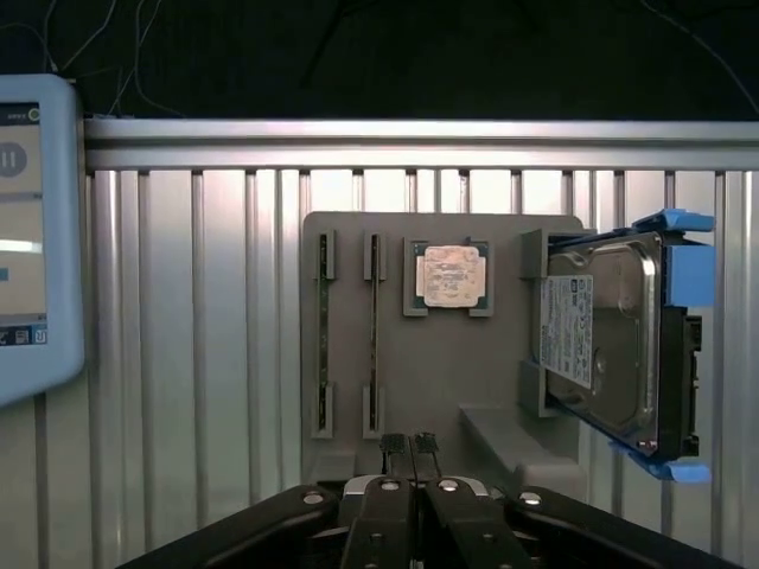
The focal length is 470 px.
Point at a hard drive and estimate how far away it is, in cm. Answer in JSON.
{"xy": [636, 397], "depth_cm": 20.8}
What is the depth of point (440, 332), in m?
0.342
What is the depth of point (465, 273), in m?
0.330
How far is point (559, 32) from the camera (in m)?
1.146
